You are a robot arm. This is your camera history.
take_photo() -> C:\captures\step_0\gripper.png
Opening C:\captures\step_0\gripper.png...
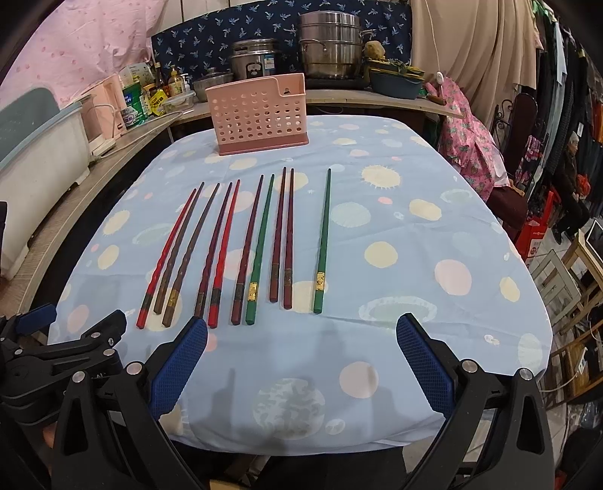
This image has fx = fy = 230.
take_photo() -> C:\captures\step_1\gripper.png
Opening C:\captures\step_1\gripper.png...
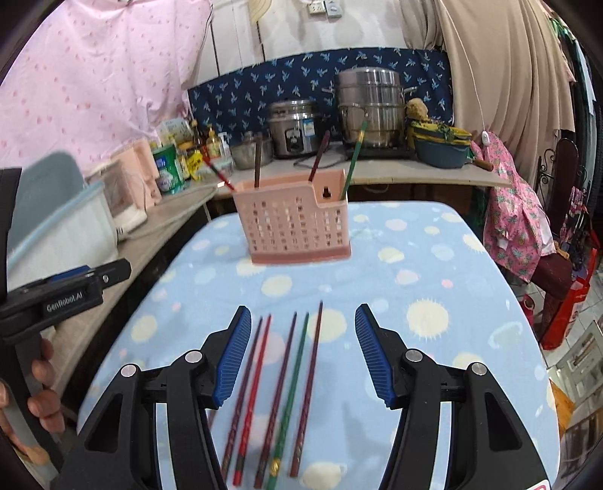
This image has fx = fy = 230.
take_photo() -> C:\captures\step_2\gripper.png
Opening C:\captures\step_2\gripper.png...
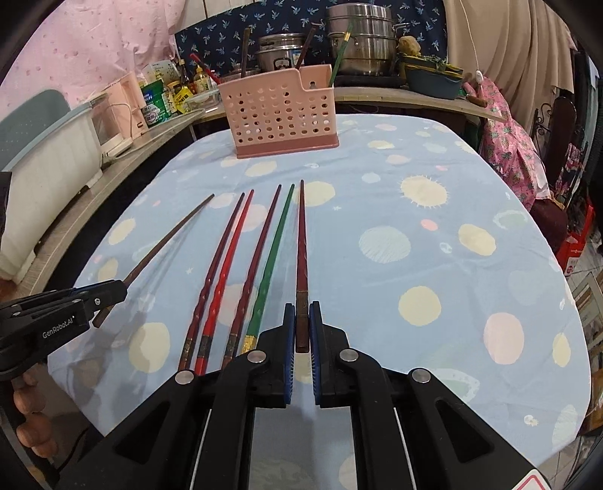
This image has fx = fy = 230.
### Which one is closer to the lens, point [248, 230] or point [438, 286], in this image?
point [438, 286]

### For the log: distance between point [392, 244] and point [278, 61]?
0.921 m

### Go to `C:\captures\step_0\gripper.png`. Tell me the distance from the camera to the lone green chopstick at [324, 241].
0.247 m

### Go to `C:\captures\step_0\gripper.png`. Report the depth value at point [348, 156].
0.379 m

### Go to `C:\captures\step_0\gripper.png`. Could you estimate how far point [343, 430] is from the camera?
0.127 m

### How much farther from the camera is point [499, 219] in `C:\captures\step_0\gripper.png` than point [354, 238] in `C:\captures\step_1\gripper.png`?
0.321 m

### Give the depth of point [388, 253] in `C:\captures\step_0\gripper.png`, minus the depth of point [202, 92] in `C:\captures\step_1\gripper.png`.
-0.760 m

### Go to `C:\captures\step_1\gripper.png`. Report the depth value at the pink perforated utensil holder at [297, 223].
0.372 m

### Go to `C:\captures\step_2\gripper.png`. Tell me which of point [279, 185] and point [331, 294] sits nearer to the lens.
point [331, 294]

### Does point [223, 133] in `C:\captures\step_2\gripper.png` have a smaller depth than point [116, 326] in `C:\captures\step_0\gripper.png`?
no

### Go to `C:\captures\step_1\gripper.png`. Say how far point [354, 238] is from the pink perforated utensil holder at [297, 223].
0.139 m

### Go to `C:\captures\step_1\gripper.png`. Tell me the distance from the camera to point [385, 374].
0.069 m

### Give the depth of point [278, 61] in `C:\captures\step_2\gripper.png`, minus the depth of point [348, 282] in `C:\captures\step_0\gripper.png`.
0.483 m

